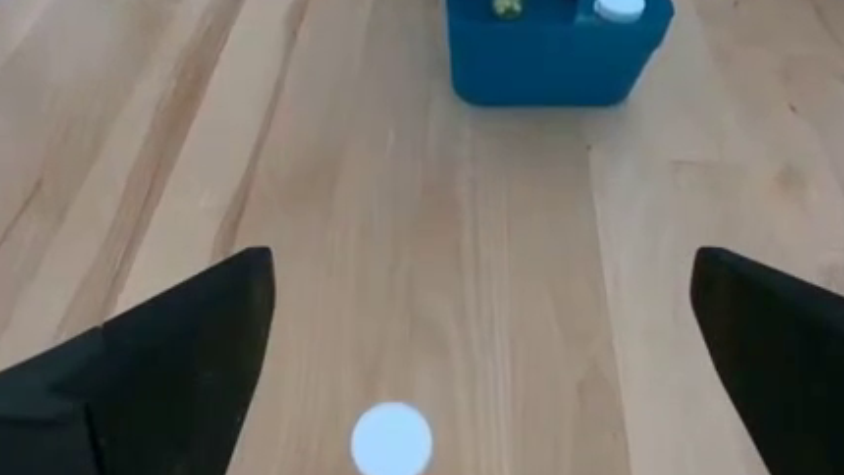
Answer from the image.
Question: When swapping the round white cap at pixel (621, 2) and the pale amber medicine bottle at pixel (393, 430), which object travels toward the right of the frame: the round white cap at pixel (621, 2) or the pale amber medicine bottle at pixel (393, 430)?
a: the pale amber medicine bottle
b: the round white cap
Answer: a: the pale amber medicine bottle

Question: If a person looks straight into the lens, is the pale amber medicine bottle at pixel (393, 430) on their right side relative to the round white cap at pixel (621, 2)?
a: no
b: yes
Answer: b: yes

Question: Which would a tape measure from the camera show a smaller reading for, the round white cap at pixel (621, 2) or the pale amber medicine bottle at pixel (393, 430)?
a: the pale amber medicine bottle
b: the round white cap
Answer: a: the pale amber medicine bottle

